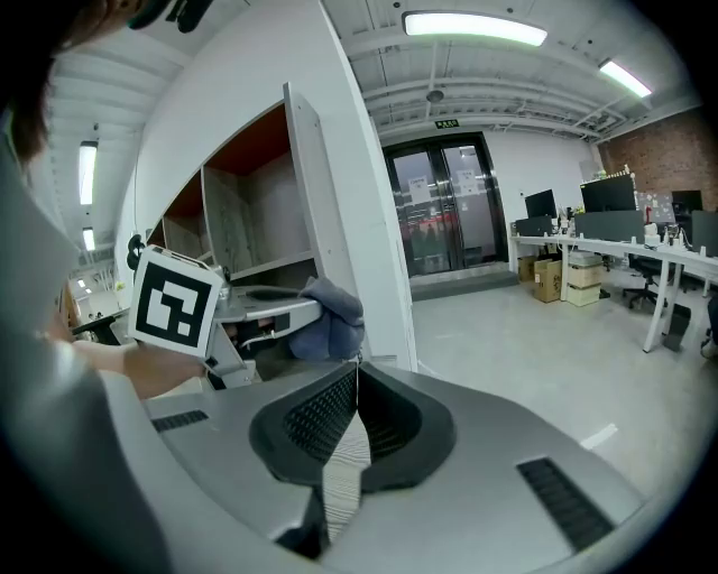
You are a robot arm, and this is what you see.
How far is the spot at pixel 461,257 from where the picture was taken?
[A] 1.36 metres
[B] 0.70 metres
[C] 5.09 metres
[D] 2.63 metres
D
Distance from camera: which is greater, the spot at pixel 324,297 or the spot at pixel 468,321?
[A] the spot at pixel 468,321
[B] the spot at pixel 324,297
A
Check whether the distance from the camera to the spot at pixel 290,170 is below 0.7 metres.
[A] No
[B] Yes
B
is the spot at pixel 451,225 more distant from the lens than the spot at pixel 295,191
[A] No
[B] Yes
B
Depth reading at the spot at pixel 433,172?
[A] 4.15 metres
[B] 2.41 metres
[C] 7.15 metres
B
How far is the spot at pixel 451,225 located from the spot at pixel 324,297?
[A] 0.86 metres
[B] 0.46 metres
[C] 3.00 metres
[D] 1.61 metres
C
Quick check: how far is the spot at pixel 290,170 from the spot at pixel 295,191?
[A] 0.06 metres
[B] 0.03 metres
A
